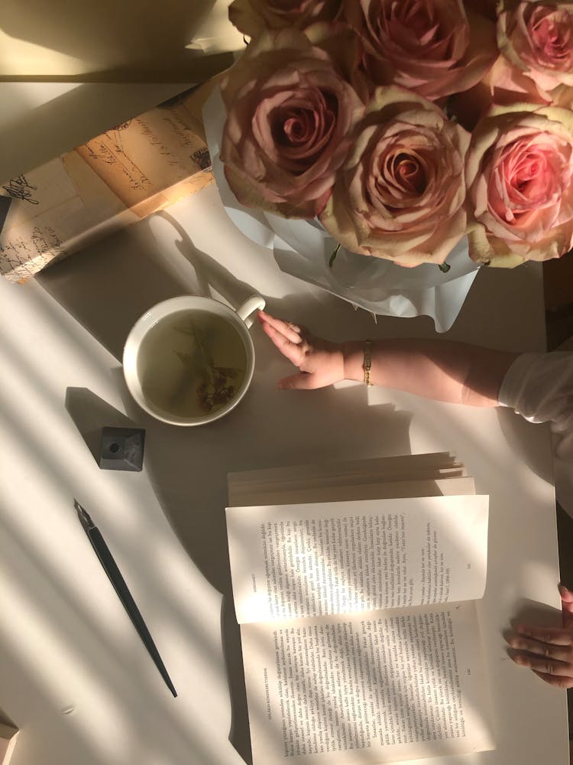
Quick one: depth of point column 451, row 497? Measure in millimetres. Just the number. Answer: 638
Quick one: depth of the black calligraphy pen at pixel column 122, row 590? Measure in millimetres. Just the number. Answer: 649
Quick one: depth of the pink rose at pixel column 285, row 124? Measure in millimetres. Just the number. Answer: 425
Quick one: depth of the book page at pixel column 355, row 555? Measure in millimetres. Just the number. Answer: 645
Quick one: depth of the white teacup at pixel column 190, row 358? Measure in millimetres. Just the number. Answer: 646
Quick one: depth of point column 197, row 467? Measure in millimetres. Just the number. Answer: 663
